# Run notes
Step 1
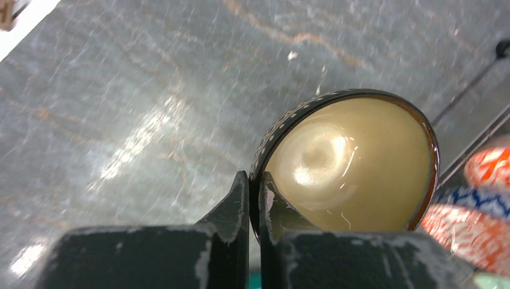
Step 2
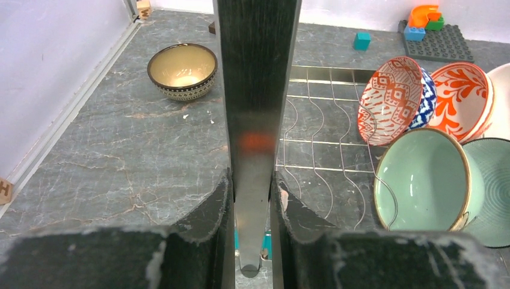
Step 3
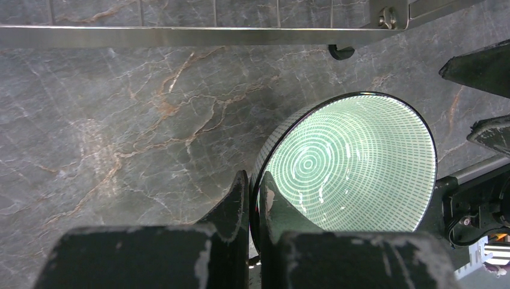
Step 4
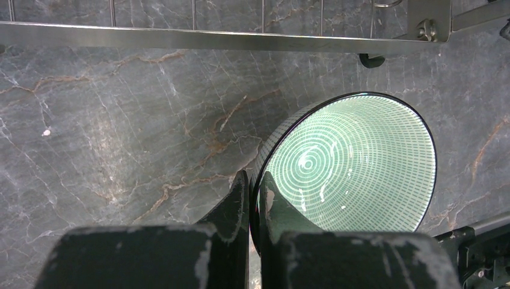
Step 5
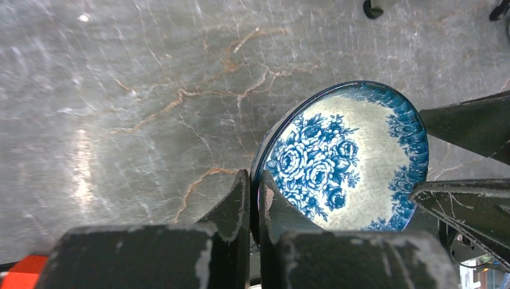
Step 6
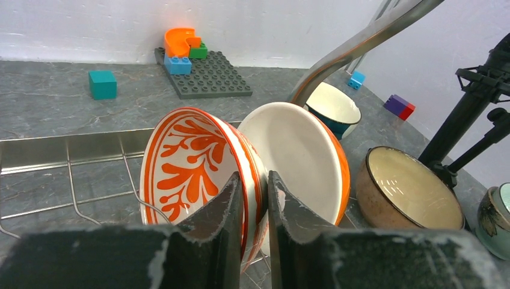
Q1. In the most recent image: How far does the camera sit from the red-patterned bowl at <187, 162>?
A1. Approximately 18.6cm.

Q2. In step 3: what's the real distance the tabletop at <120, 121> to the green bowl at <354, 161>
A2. They're about 16.2cm apart.

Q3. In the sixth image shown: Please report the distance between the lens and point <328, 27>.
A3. The camera is 60.8cm from point <328, 27>.

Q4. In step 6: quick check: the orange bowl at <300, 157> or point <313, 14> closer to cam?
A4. The orange bowl at <300, 157> is closest.

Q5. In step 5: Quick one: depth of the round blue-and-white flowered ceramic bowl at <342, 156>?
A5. 17.3cm or so.

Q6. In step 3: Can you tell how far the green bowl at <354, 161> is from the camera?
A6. 17.8cm, roughly.

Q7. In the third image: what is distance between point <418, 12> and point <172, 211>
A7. roughly 20.7cm

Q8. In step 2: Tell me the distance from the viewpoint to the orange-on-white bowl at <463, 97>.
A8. The orange-on-white bowl at <463, 97> sits about 30.3cm away.

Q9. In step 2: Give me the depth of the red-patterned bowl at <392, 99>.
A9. 35.0cm, roughly.

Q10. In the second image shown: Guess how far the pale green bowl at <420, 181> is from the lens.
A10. 29.5cm.

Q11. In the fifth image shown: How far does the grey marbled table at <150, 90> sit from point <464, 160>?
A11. About 38.7cm, straight-line.

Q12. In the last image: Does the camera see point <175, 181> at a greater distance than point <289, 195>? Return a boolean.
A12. true

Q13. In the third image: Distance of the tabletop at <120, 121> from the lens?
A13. Close to 17.5cm.

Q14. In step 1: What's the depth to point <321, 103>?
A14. The depth is 12.3cm.

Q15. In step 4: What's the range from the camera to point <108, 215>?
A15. The camera is 17.6cm from point <108, 215>.

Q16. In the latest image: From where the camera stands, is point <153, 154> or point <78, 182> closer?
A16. Point <153, 154> is nearer the lens.

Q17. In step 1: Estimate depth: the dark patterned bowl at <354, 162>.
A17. 17.8cm or so.

